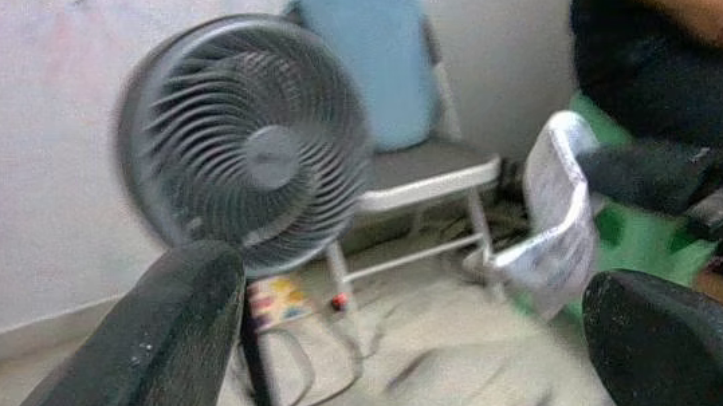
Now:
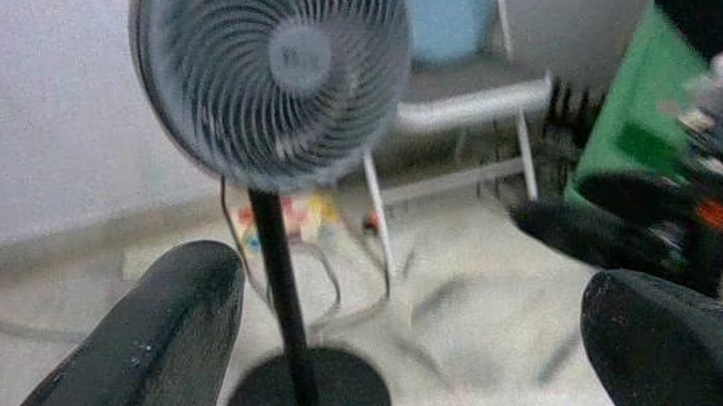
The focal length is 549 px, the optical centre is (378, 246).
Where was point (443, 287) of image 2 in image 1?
[413, 360]
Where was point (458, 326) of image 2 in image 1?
[430, 399]
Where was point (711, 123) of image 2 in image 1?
moved
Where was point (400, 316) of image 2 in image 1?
[372, 393]
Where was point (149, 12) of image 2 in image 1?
[135, 127]
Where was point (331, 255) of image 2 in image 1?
[302, 338]
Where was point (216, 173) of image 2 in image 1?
hidden
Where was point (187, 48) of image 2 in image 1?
[168, 156]
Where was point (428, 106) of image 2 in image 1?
[387, 190]
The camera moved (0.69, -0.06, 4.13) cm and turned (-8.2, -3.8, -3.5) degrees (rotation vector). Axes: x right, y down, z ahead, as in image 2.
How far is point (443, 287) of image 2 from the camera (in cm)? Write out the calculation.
Match in image 1: (413, 360)
Lens distortion: small
Corrected for the turn = (413, 360) rotated by (8.2, 3.8, 3.5) degrees = (444, 283)
Parallax in y = 283 - 287 = -4 px, too small to triangulate
Depth ≈ 118.4 cm
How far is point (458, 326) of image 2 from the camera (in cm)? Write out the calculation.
Match in image 1: (430, 399)
Lens distortion: small
Corrected for the turn = (430, 399) rotated by (8.2, 3.8, 3.5) degrees = (458, 322)
Parallax in y = 322 - 326 = -4 px, too small to triangulate
Depth ≈ 109.8 cm
